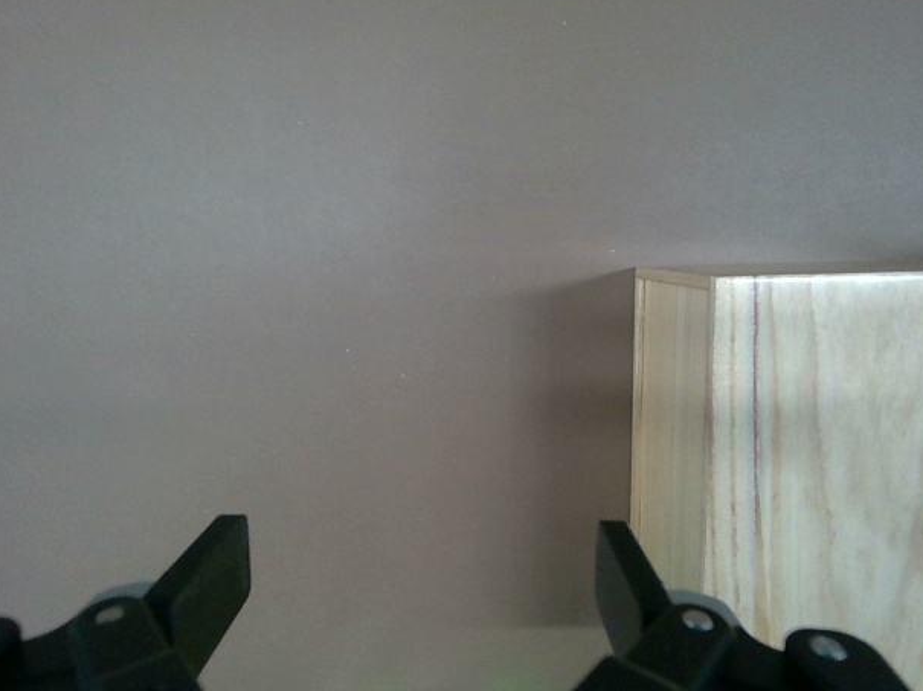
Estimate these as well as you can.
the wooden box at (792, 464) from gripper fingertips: 0.37 meters
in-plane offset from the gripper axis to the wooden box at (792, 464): 0.25 meters right, 0.06 meters down
